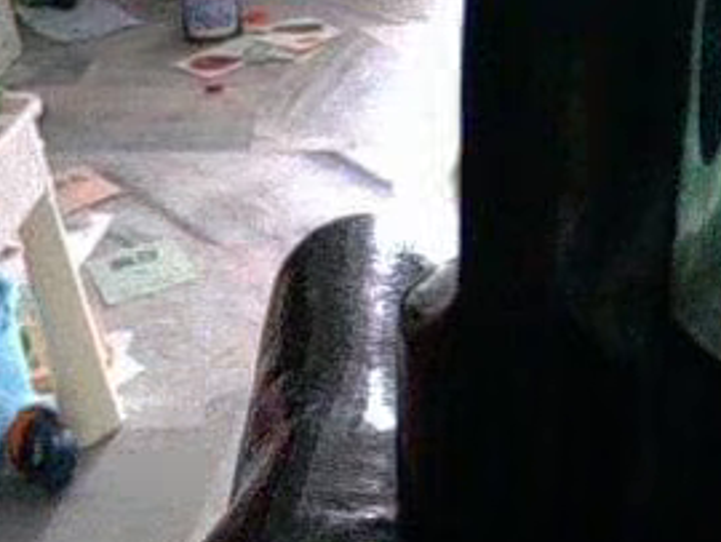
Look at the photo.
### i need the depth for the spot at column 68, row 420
Approximately 1250mm.

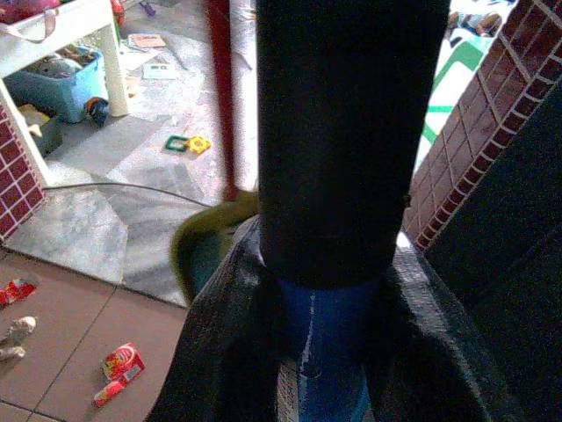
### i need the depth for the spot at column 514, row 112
Approximately 390mm.

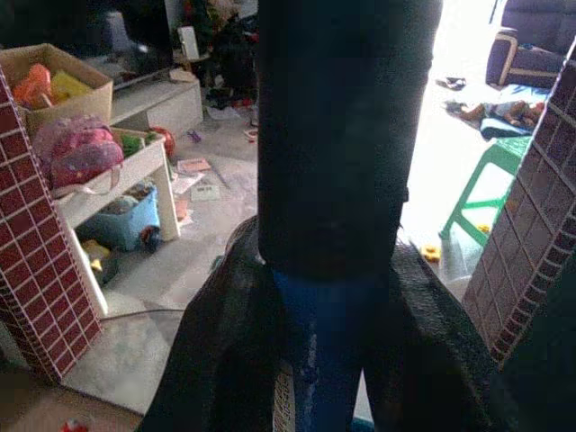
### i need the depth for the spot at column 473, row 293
Approximately 588mm.

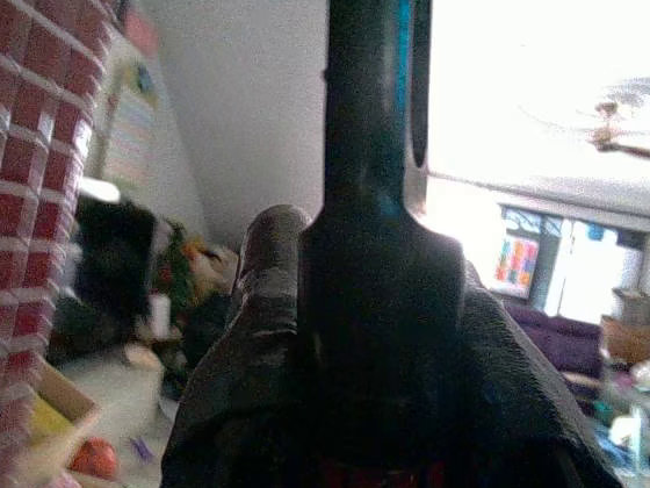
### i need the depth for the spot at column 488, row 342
Approximately 63mm.

